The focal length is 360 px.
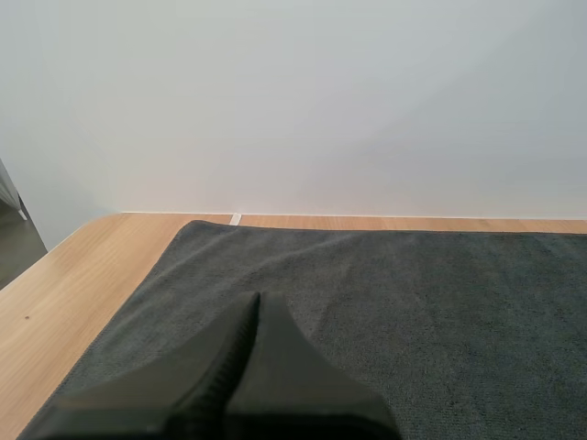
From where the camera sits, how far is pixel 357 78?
1.331 feet

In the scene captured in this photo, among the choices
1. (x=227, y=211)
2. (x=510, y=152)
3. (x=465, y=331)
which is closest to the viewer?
(x=465, y=331)

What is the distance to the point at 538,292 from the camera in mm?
349

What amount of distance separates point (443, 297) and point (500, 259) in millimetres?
105

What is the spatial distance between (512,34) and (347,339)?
1.165 ft

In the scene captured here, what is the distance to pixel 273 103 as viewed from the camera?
42.8 centimetres

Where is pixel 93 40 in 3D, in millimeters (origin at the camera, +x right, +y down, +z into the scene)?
(-238, -205, 408)

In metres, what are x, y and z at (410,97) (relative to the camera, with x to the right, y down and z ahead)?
(0.129, -0.140, 0.412)

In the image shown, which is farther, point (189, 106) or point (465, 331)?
point (189, 106)

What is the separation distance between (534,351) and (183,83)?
44.7cm

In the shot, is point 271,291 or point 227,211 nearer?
point 271,291

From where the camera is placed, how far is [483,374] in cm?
26.6

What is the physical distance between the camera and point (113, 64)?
1.378 feet

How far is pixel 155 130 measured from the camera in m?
0.46

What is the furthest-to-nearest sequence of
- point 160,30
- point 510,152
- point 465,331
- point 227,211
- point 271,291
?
1. point 227,211
2. point 510,152
3. point 160,30
4. point 271,291
5. point 465,331

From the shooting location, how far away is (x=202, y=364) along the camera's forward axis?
6.6 centimetres

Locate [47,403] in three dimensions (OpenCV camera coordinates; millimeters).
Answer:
(-184, 135, 257)

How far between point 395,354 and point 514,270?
0.19m

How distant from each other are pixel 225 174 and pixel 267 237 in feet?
0.36

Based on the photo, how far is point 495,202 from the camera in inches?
18.50

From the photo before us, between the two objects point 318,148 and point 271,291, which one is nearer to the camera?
point 271,291

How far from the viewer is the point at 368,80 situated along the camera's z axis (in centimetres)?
40.6

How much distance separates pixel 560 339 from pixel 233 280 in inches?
11.83
